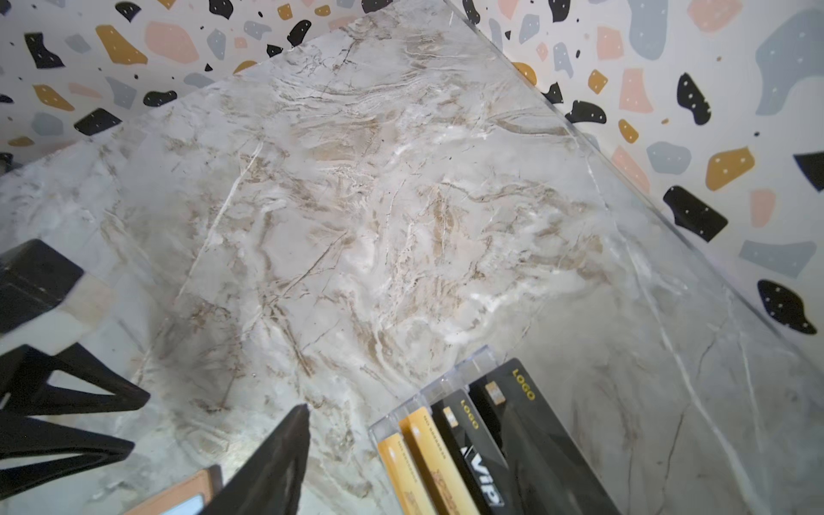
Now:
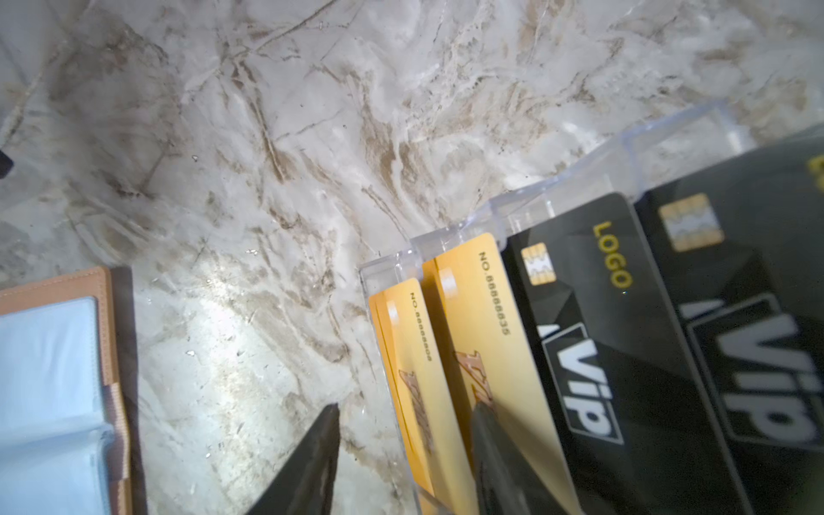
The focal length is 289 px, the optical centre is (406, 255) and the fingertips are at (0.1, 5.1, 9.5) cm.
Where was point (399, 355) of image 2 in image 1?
[401, 481]
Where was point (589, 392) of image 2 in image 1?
[486, 480]
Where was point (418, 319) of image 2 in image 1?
[405, 457]
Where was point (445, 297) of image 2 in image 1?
[417, 438]
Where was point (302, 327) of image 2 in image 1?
[338, 477]
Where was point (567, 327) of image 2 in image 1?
[469, 448]
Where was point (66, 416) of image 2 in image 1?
out of view
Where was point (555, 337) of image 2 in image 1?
[467, 453]
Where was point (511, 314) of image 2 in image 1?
[443, 447]
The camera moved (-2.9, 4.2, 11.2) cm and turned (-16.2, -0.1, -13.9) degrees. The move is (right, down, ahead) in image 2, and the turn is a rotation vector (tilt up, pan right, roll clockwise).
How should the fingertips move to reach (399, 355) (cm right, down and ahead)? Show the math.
Same point in image 1: (401, 481)
Lens distortion: small, but non-square pixels can throw off triangulation
Depth: about 13.0 cm
Right of the camera: about -0.3 cm
Down from the camera: about 4.2 cm
From the fingertips = (right, down, depth) - fingertips = (-0.3, 4.2, 13.0) - (0.1, 5.1, 9.5) = (-0.4, -0.9, 3.5) cm
Between the fingers? no
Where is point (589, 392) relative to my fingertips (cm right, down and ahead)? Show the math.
Same point in image 1: (486, 480)
Lens distortion: small
With the camera's turn undone = (486, 480) rotated by (16.2, 0.1, 13.9) degrees = (435, 381)
Parallax in x = 435 - 589 = -154 px
Pixels from centre = 435 - 406 = 29 px
Depth = (focal length * move right - pixels from centre * move ahead) / parallax = (289 * (-2.9) - 29 * 11.2) / (-154) = (-838.1 - 324.8) / (-154) = -1162.9 / (-154) = 7.6 cm
Right of the camera: about 4.8 cm
Down from the camera: about 3.3 cm
From the fingertips = (right, down, depth) - fingertips = (4.8, 3.3, 7.6) - (0.1, 5.1, 9.5) = (4.7, -1.8, -1.9) cm
Between the fingers? no
